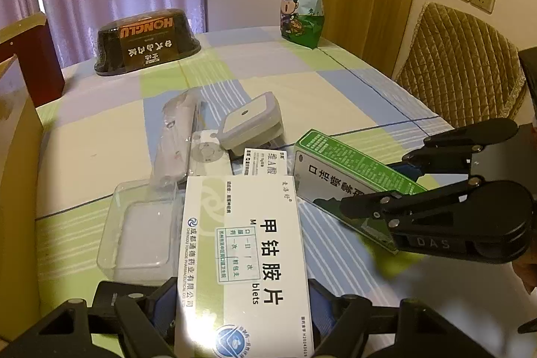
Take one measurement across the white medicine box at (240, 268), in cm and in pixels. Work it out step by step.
Actual span ≈ 6.7 cm
Edges: (178, 267), (305, 270)
Span in the image = √((305 − 178)² + (270 − 267)²) = 127 px
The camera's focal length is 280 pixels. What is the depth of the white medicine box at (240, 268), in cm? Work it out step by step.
Depth = focal length × actual span / span in the image = 280 × 6.7 / 127 = 14.8 cm
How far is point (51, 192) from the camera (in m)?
0.248
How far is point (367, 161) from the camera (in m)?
0.197
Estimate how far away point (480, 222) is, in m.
0.097
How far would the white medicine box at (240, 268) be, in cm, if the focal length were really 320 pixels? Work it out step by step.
Depth = focal length × actual span / span in the image = 320 × 6.7 / 127 = 16.9 cm
